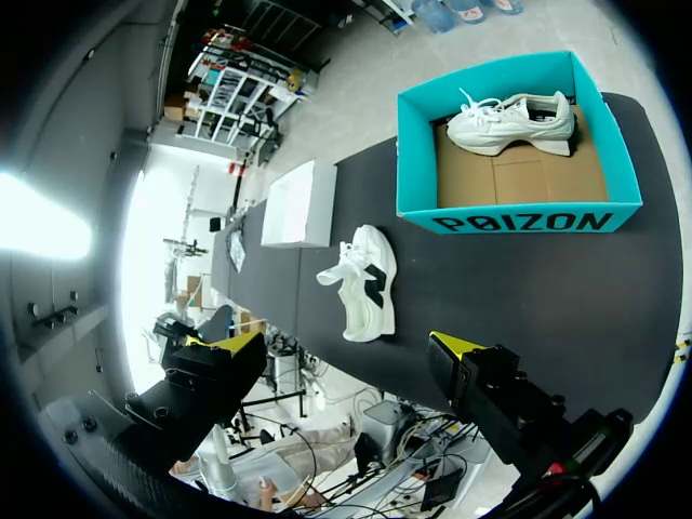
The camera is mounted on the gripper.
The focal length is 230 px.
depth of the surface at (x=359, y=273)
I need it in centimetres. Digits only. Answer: 51.3
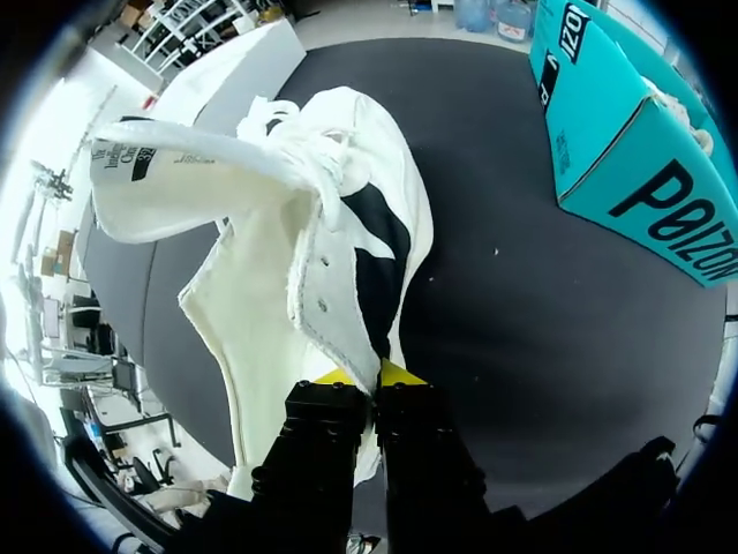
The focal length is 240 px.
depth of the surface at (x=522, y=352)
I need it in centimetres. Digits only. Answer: 16.9
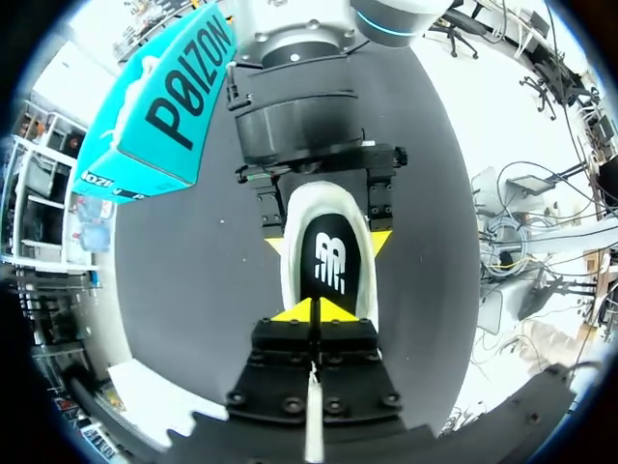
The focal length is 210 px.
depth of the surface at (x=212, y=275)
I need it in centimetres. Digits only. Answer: 25.5
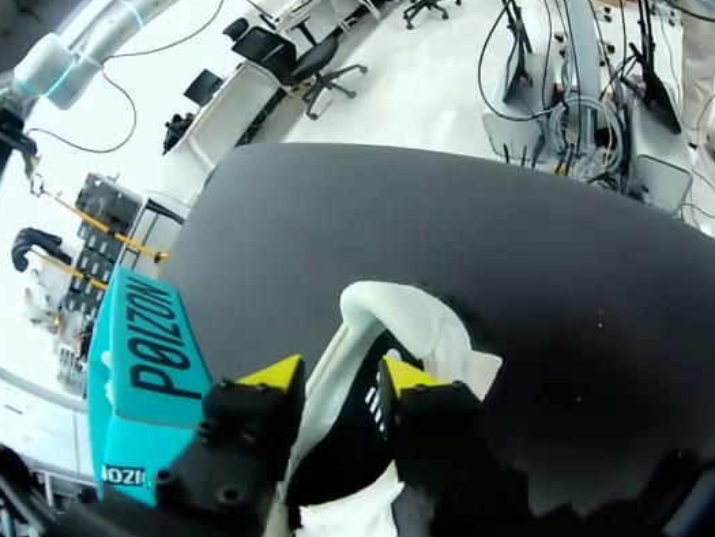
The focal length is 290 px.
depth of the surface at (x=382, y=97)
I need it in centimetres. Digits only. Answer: 174.1
